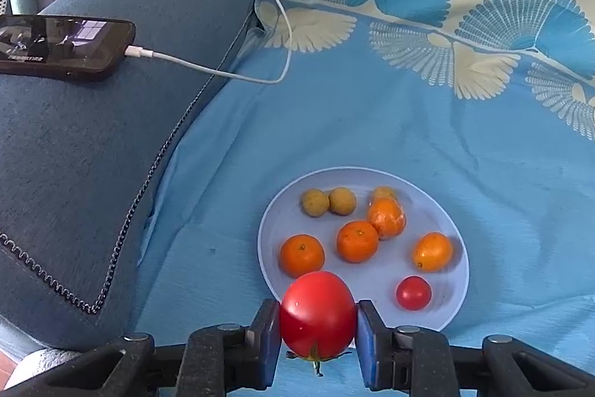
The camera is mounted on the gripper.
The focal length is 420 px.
Input: If you swept your eyes down from the top edge of the picture, which of the red tomato at pixel [411, 293] or the phone would you come to first?
Output: the phone
Input: If the arm slides the red tomato at pixel [411, 293] to the left in the image, does that move it away from or toward the phone?
Output: toward
Input: Would pushing the phone to the right, as seen from the camera, move it toward the red tomato at pixel [411, 293]?
Output: yes
Input: If the photo were rotated 90 degrees clockwise, which would be further left: the phone or the red tomato at pixel [411, 293]?
Output: the red tomato
